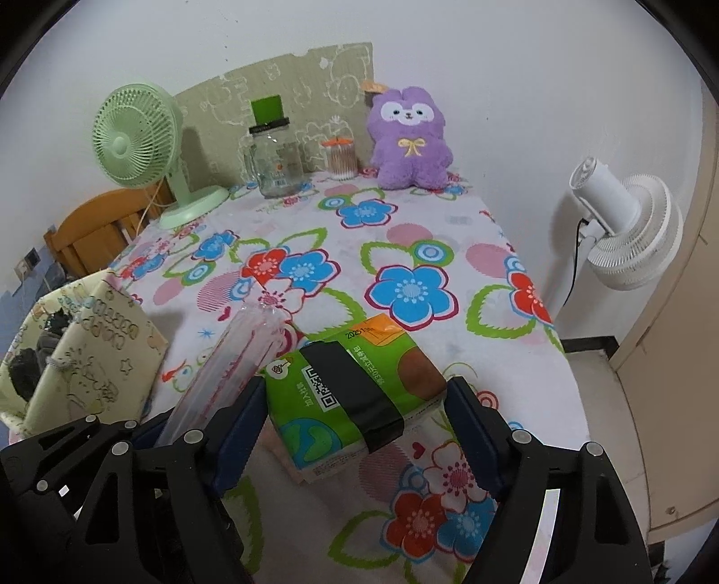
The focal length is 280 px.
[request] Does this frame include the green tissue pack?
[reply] yep
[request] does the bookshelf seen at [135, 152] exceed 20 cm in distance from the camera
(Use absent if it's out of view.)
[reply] absent
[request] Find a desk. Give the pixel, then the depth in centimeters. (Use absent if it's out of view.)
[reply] [450, 234], 30.7 cm
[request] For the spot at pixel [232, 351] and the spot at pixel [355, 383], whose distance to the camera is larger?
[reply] the spot at pixel [232, 351]
